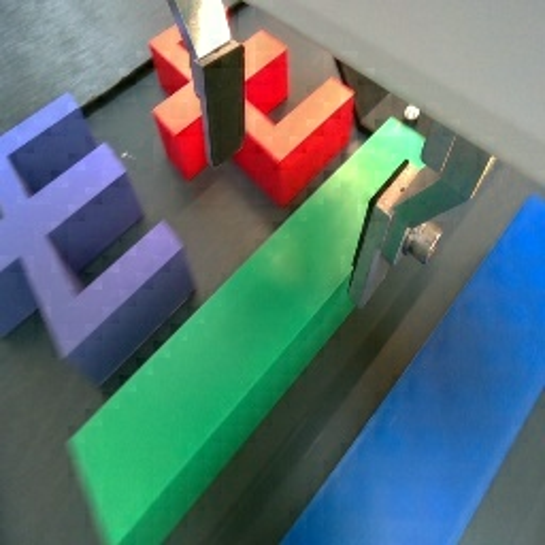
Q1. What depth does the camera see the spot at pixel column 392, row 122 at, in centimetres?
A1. 18.9 cm

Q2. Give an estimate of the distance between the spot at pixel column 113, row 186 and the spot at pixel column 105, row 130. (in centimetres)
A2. 9.2 cm

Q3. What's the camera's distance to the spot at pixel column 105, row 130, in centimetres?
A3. 26.8 cm

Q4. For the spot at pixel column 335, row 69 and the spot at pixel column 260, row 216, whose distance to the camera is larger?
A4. the spot at pixel column 335, row 69

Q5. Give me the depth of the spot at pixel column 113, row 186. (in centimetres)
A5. 19.9 cm

